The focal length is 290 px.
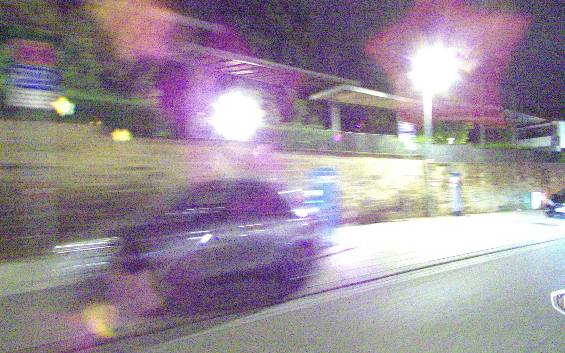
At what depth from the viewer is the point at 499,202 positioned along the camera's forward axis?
15.6 meters

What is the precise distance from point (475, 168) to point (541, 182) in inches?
285

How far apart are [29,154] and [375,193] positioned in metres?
10.0

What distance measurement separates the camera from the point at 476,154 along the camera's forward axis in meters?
16.6

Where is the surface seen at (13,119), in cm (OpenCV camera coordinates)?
(-515, -109, 551)

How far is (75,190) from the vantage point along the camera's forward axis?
583cm

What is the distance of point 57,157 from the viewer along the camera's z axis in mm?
5800

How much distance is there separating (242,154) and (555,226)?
11.1m

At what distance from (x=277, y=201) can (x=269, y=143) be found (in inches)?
227

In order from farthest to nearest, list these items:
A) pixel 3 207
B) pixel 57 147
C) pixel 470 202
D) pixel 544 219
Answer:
pixel 470 202, pixel 544 219, pixel 57 147, pixel 3 207

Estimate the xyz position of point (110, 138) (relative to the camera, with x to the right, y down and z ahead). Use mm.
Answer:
(-3853, -850, 6406)

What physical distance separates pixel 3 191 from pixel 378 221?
32.5 feet

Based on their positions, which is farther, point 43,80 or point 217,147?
point 217,147

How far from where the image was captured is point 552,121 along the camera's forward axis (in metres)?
37.8

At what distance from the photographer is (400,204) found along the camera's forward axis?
11770mm

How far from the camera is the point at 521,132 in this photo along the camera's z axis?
41.5 m

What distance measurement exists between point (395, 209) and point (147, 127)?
9.35 meters

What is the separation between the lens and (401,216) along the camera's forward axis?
38.7 feet

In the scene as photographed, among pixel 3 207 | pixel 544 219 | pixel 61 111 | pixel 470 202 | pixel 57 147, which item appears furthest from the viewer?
pixel 470 202

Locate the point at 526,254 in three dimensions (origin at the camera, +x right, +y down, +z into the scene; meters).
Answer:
(5.23, 1.58, 6.25)

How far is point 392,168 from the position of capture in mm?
11738

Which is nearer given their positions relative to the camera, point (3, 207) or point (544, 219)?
point (3, 207)

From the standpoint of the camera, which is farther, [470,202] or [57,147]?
[470,202]
